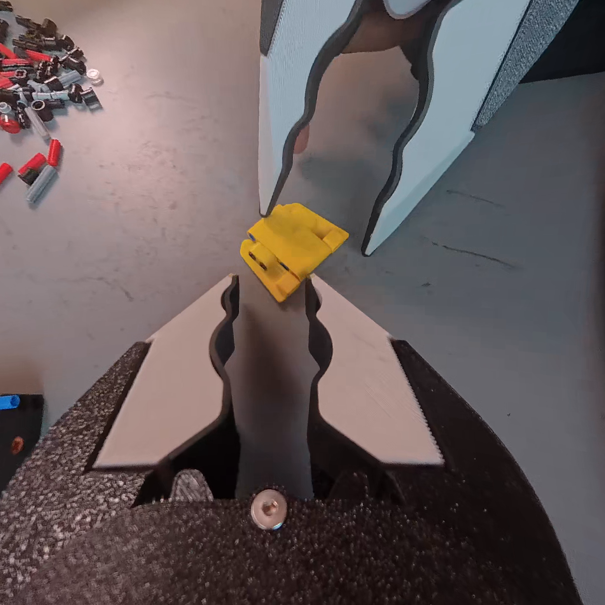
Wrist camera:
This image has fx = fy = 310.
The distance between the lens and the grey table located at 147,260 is 15.9 cm.
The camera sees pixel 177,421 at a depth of 6.8 cm.
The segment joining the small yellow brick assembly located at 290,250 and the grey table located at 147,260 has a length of 7.6 cm.
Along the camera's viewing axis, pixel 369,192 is 18.8 cm out.
